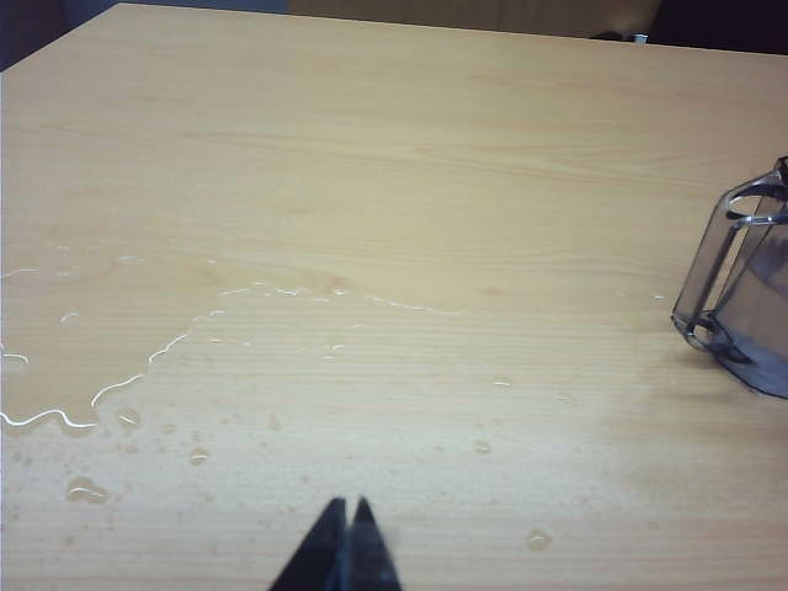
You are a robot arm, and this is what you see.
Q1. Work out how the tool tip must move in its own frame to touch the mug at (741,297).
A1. right by 17.5 centimetres, then down by 5.6 centimetres, then forward by 18.1 centimetres

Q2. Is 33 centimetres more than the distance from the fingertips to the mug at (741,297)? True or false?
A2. true

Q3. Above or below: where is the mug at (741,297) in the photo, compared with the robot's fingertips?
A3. above

